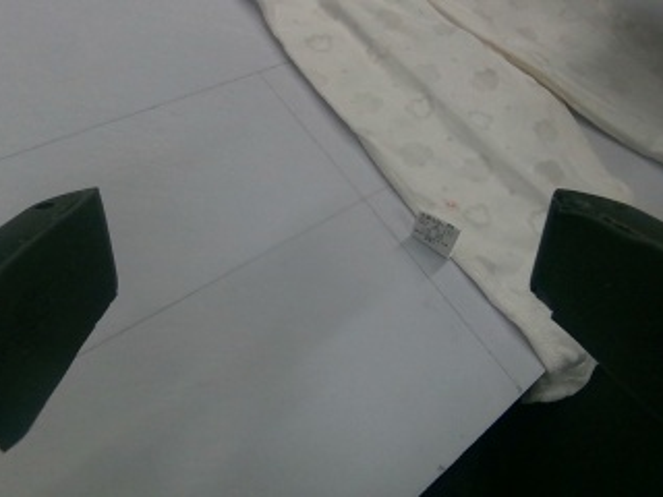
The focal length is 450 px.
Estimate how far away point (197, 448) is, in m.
0.152
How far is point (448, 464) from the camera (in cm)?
16.5
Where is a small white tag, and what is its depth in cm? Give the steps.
Location: (436, 232)
Endpoints: (414, 224), (453, 243)
Size in pixels = √((453 − 414)² + (243 − 224)²) = 43 px
Real size ≈ 1.9 cm
Distance = focal length × real size ÷ size in pixels = 450 × 1.9 ÷ 43 = 19.9 cm
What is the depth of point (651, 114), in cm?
28.4
